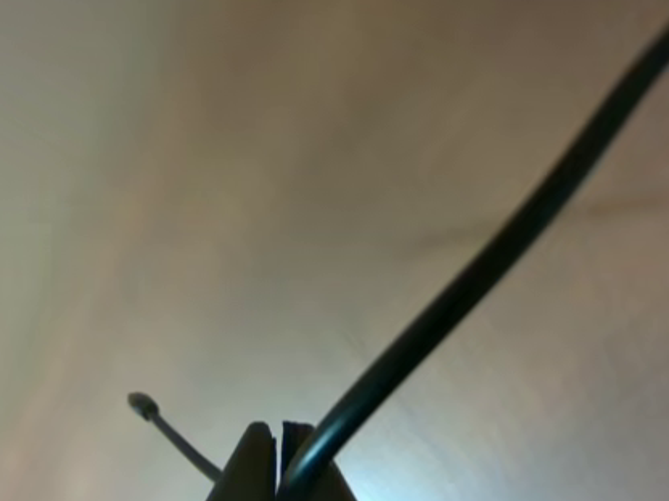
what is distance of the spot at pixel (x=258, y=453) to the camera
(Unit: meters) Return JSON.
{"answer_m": 0.078}
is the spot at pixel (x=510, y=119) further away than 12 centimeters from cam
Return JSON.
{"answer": true}
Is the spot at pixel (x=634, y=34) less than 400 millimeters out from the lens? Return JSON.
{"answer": true}
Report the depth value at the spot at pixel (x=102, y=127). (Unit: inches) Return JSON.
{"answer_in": 17.7}
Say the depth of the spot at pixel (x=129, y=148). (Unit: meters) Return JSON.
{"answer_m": 0.460}
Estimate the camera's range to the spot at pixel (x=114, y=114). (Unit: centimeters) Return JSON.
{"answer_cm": 44.9}
